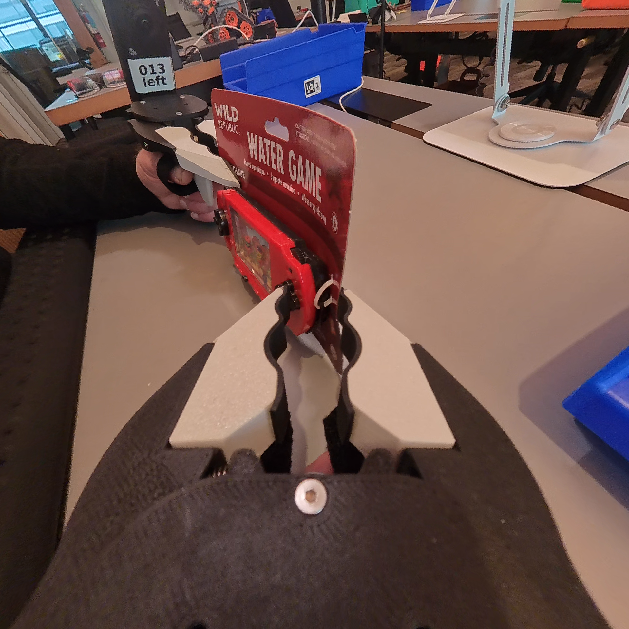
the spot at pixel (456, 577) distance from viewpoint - 4.0 centimeters
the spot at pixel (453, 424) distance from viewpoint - 6.7 centimeters
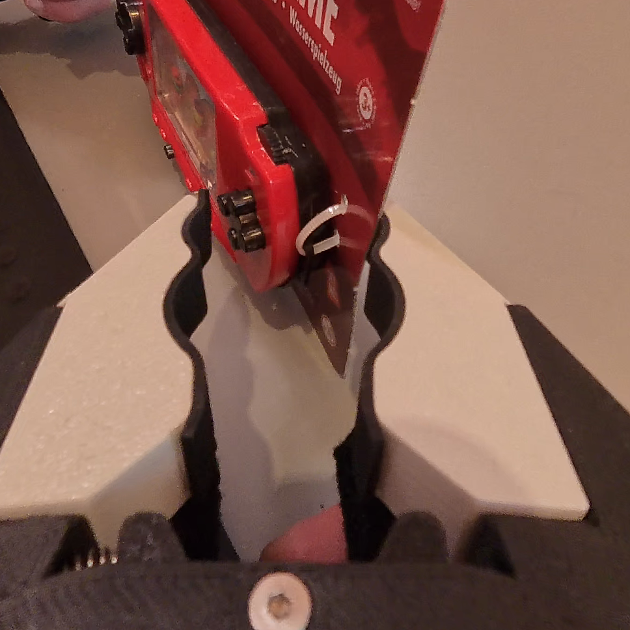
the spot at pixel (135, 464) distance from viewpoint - 6.8 centimeters
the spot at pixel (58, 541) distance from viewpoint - 6.1 centimeters
